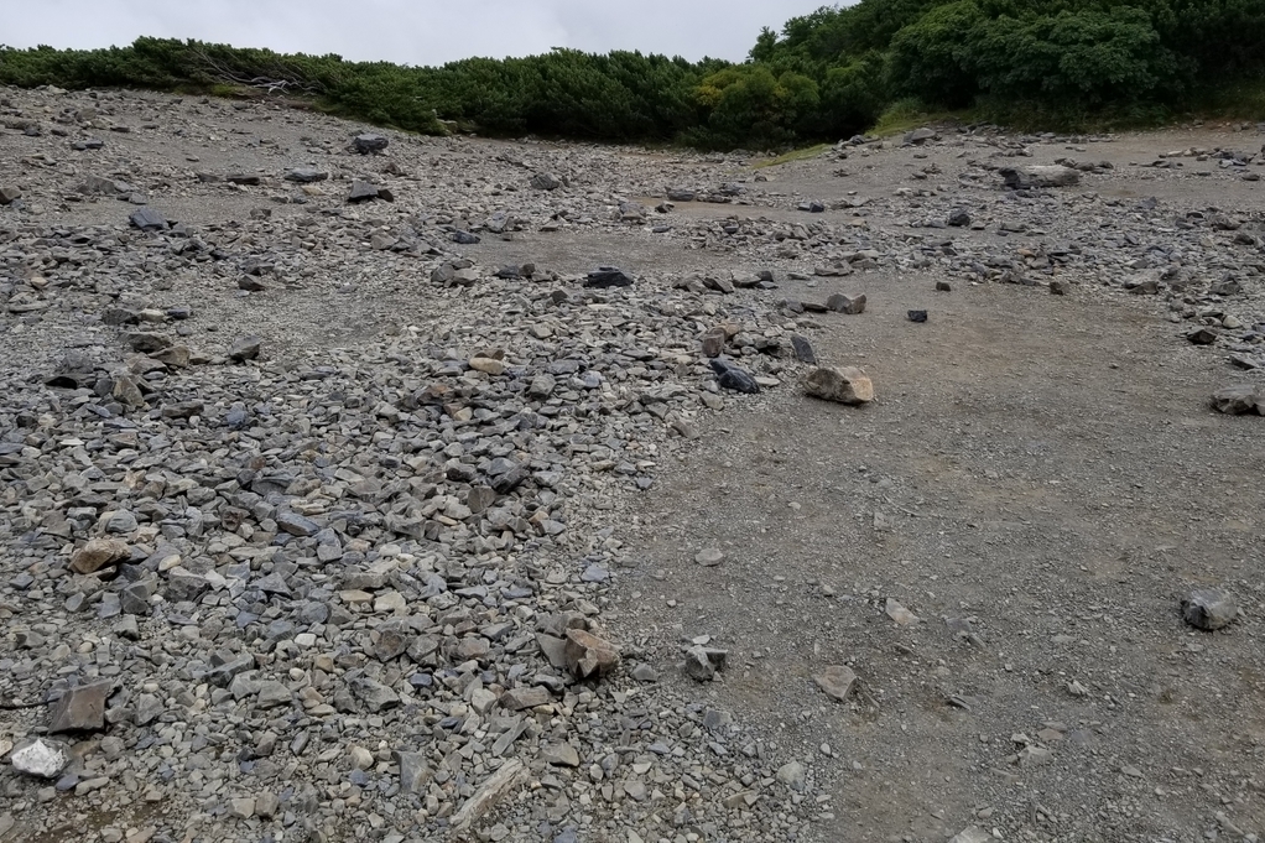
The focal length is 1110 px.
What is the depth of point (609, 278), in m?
8.211
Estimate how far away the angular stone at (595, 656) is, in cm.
310.0
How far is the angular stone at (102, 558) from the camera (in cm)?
374.0
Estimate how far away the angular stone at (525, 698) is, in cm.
297.0
